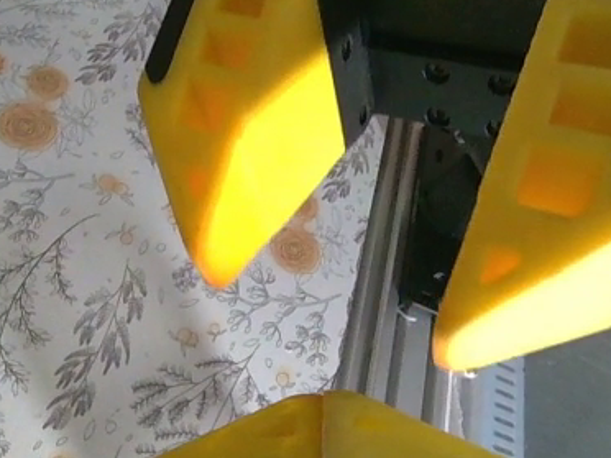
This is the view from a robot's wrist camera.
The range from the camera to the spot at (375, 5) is 14.6 cm.
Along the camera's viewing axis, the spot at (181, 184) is 11.1 cm out.
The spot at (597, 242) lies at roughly 8.8 cm from the camera.
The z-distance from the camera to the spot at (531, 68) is 9.7 cm.
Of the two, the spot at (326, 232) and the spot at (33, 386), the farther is the spot at (326, 232).
